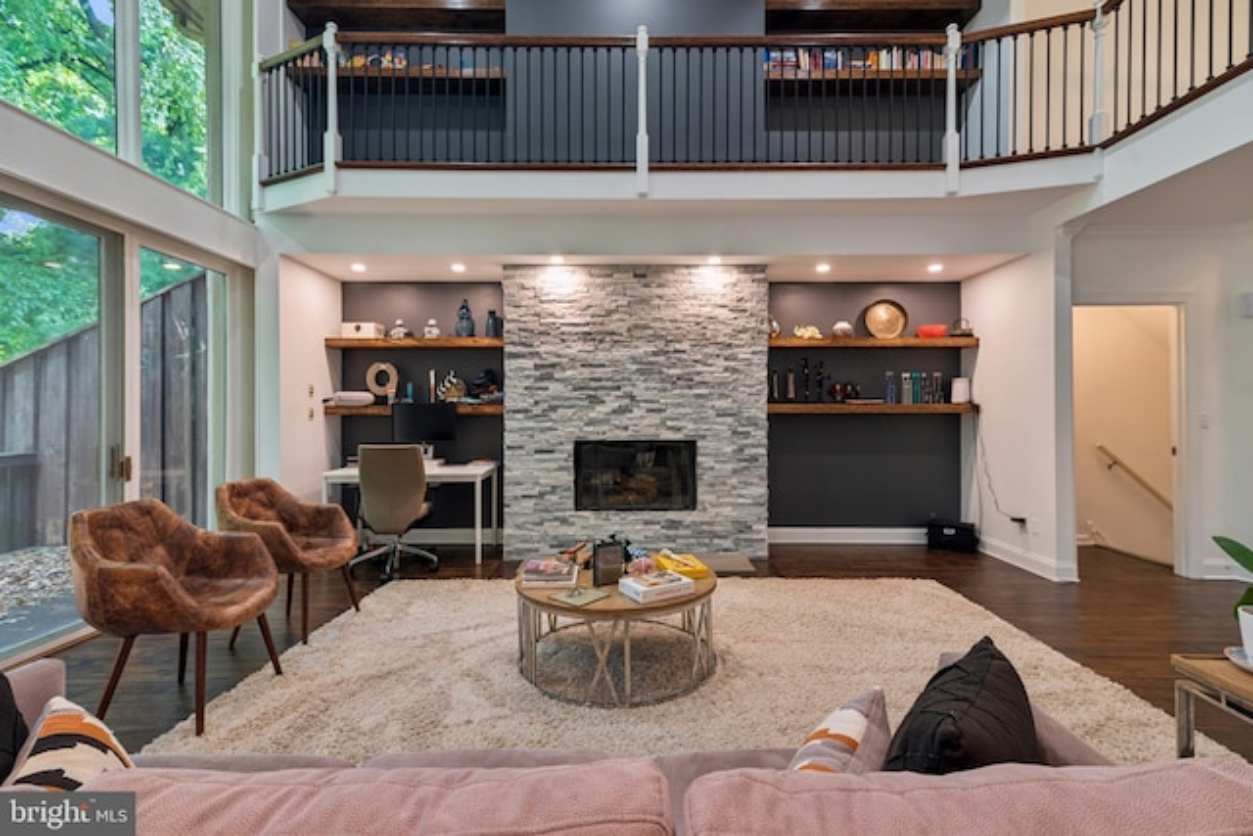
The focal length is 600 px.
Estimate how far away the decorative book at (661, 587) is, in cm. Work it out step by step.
Edges: (618, 590), (695, 584)
Actual size: about 32.6 cm
Size in pixels = sqrt((695 - 618)^2 + (590 - 584)^2) = 77 px
Depth = focal length * actual size / size in pixels = 600 * 32.6 / 77 = 254.0 cm
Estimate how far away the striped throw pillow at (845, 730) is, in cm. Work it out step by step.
Edges: (794, 754), (886, 754)
Actual size: about 15.1 cm
Size in pixels = 886 - 794 = 92 px
Depth = focal length * actual size / size in pixels = 600 * 15.1 / 92 = 98.5 cm
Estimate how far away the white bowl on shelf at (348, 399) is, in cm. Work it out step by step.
Edges: (326, 399), (375, 399)
Actual size: about 41.3 cm
Size in pixels = 375 - 326 = 49 px
Depth = focal length * actual size / size in pixels = 600 * 41.3 / 49 = 505.7 cm
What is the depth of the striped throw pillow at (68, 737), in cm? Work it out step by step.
Edges: (13, 765), (134, 765)
Actual size: about 17.4 cm
Size in pixels = 134 - 13 = 121 px
Depth = focal length * actual size / size in pixels = 600 * 17.4 / 121 = 86.3 cm
